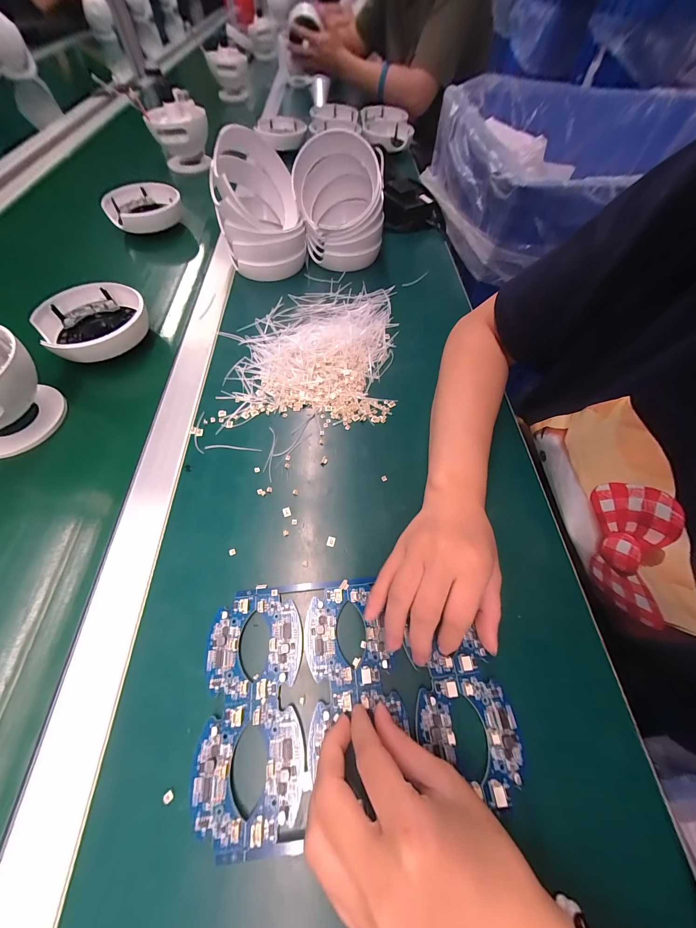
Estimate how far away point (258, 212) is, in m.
0.349
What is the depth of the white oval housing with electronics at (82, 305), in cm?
35.0
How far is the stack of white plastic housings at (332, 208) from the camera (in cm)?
42.2
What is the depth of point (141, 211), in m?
0.471
